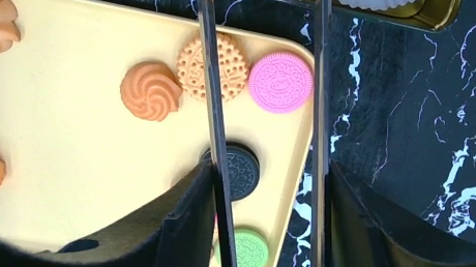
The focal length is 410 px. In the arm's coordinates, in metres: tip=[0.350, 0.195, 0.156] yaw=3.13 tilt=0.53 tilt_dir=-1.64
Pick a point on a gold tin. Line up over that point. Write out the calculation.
Gold tin: at (433, 11)
Going straight down, the gripper lands at: (265, 79)
Gap right in the picture ≈ 0.102 m
Gap up in the picture ≈ 0.046 m
Picture right, in the arm's axes = (cos(yaw), sin(yaw)) = (cos(3.13), sin(3.13)) = (-1.000, 0.012)
Picture up, in the arm's axes = (-sin(yaw), cos(yaw)) = (-0.012, -1.000)
Move = gap right × picture right + gap up × picture up = 0.102 × (-1.000, 0.012) + 0.046 × (-0.012, -1.000) = (-0.103, -0.045) m
Goal = tip + move = (0.350, 0.195) + (-0.103, -0.045) = (0.247, 0.150) m
Length of the move = √((-0.103)² + (-0.045)²) = 0.112 m
Already lined up (within 0.02 m)? 0.112 ≥ 0.02, so no
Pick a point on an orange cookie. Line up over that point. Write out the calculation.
Orange cookie: at (233, 63)
Going straight down, the gripper lands at: (265, 79)
Gap right in the picture ≈ -0.021 m
Gap up in the picture ≈ 0.012 m
Picture right, in the arm's axes = (cos(yaw), sin(yaw)) = (cos(3.13), sin(3.13)) = (-1.000, 0.012)
Picture up, in the arm's axes = (-sin(yaw), cos(yaw)) = (-0.012, -1.000)
Move = gap right × picture right + gap up × picture up = -0.021 × (-1.000, 0.012) + 0.012 × (-0.012, -1.000) = (0.021, -0.012) m
Goal = tip + move = (0.350, 0.195) + (0.021, -0.012) = (0.371, 0.183) m
Length of the move = √(0.021² + (-0.012)²) = 0.024 m
Already lined up (within 0.02 m)? 0.024 ≥ 0.02, so no
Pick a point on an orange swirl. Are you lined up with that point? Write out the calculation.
Orange swirl: at (150, 91)
Going straight down, the gripper lands at: (265, 79)
Gap right in the picture ≈ -0.077 m
Gap up in the picture ≈ -0.006 m
Picture right, in the arm's axes = (cos(yaw), sin(yaw)) = (cos(3.13), sin(3.13)) = (-1.000, 0.012)
Picture up, in the arm's axes = (-sin(yaw), cos(yaw)) = (-0.012, -1.000)
Move = gap right × picture right + gap up × picture up = -0.077 × (-1.000, 0.012) + (-0.006) × (-0.012, -1.000) = (0.077, 0.005) m
Goal = tip + move = (0.350, 0.195) + (0.077, 0.005) = (0.427, 0.200) m
Length of the move = √(0.077² + 0.005²) = 0.077 m
Lined up (within 0.02 m)? 0.077 ≥ 0.02, so no
